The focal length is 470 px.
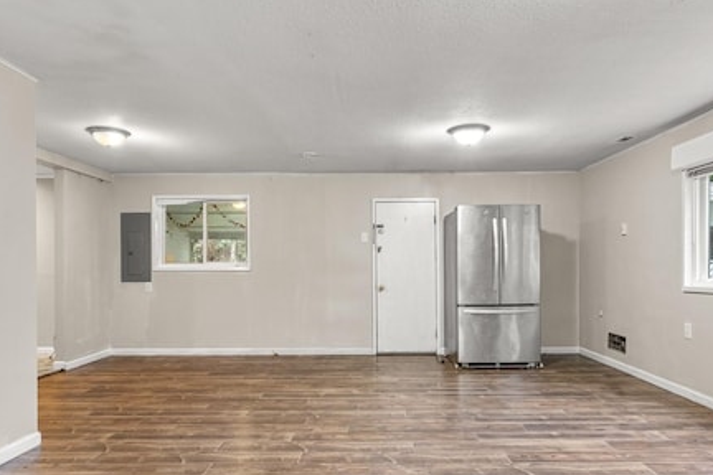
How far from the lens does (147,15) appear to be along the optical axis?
2.29 m

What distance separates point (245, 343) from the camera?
5.89 meters

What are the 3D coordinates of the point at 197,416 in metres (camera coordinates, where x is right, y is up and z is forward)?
(-1.17, -1.32, 3.43)

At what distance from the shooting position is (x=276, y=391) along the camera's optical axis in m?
4.10

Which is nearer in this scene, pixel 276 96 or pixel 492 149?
pixel 276 96

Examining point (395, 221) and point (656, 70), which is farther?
point (395, 221)

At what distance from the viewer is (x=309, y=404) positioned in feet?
12.1

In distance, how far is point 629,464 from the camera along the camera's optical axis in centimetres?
249

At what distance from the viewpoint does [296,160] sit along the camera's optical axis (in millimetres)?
5298

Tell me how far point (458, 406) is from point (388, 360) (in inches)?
76.4

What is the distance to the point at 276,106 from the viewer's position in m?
3.53

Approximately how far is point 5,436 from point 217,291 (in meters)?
3.34

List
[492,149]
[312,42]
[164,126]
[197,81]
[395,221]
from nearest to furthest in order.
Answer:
[312,42] → [197,81] → [164,126] → [492,149] → [395,221]

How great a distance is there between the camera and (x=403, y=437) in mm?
2928

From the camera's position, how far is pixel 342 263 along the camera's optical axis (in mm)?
5944

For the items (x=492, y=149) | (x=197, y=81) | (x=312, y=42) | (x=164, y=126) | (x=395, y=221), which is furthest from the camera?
(x=395, y=221)

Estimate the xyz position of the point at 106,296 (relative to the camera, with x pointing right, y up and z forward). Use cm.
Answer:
(-311, -74, 594)

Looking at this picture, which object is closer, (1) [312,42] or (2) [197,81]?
(1) [312,42]

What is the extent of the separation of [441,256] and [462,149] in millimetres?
1598

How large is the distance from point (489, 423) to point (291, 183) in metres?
3.85

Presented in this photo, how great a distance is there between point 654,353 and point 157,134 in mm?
4890

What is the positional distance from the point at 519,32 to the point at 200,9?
153 centimetres

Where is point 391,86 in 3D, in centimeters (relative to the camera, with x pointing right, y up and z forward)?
(23, 97, 314)
